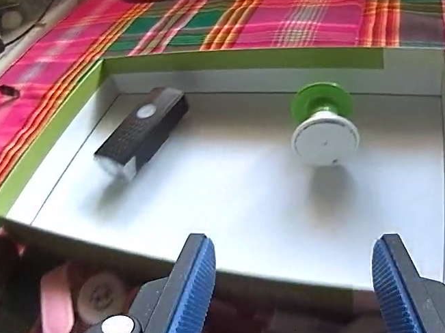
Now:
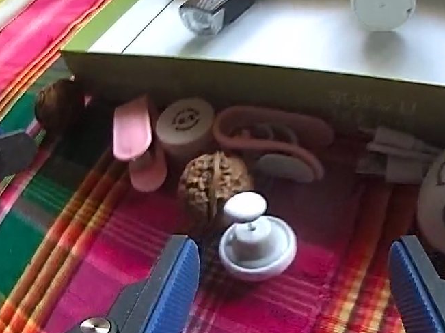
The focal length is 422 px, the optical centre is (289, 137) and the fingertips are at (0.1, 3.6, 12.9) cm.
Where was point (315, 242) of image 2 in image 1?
out of view
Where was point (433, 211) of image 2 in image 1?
out of view
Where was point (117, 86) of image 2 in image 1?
[43, 245]
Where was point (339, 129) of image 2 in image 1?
[241, 308]
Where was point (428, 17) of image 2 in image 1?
[337, 152]
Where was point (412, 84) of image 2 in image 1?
[298, 284]
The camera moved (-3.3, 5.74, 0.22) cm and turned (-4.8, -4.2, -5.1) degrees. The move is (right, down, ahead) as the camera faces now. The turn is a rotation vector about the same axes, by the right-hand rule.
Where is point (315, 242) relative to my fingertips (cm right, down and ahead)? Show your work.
In image 1: out of view, so can't triangulate
Depth by eye ~ 14.7 cm
Right of the camera = (x - centre x) * depth / focal length = (315 - 289) * 14.7 / 422 = 0.9 cm
Down from the camera = (y - centre y) * depth / focal length = (242 - 137) * 14.7 / 422 = 3.7 cm
From the fingertips = (right, down, depth) - fingertips = (0.9, 3.7, 14.7) - (0.1, 3.6, 12.9) = (0.8, 0.1, 1.8) cm
Between the fingers? no
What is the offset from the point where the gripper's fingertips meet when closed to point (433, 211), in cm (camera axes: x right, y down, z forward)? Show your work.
In image 1: out of view, so can't triangulate
Depth by eye ~ 13.2 cm
Right of the camera ~ 4.8 cm
Down from the camera ~ 2.4 cm
From the fingertips = (right, down, depth) - fingertips = (4.8, 2.4, 13.2) - (0.1, 3.6, 12.9) = (4.7, -1.2, 0.3) cm
Between the fingers? maybe
